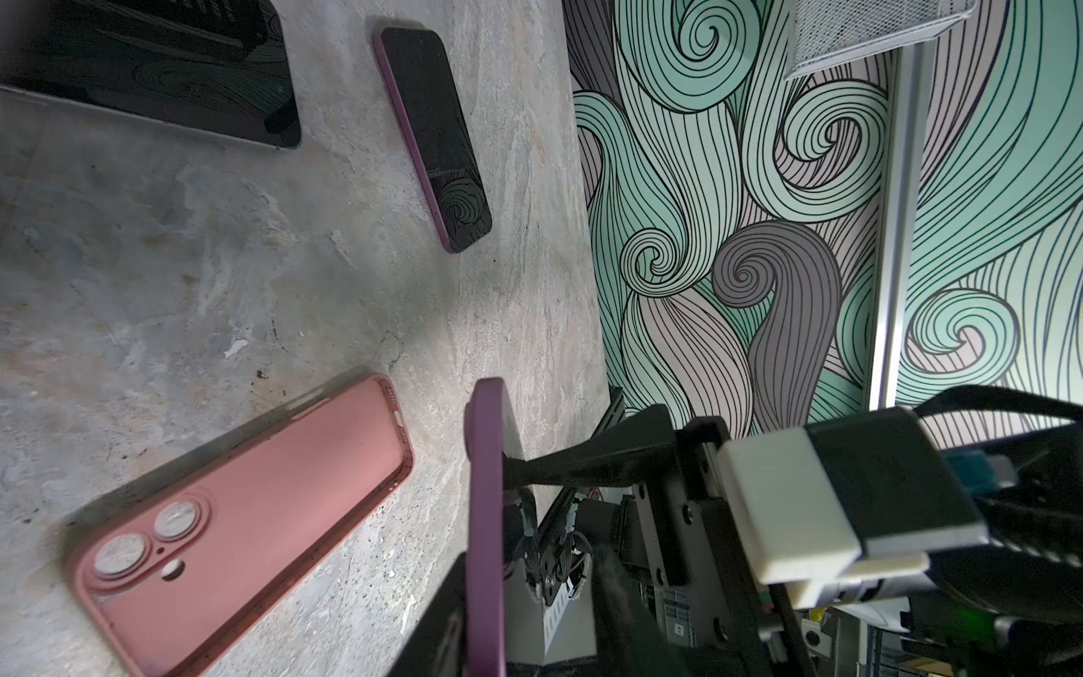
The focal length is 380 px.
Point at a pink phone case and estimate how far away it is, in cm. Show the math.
Location: (276, 501)
Edges: (217, 461), (291, 587)
Size in the image = √((291 − 217)² + (587 − 461)²) = 146 px
Real size ≈ 7.4 cm
Distance = focal length × real size / size in the image = 380 × 7.4 / 146 = 19.3 cm
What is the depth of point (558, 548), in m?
0.458
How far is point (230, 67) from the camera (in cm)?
17.5
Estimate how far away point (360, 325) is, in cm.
24.3
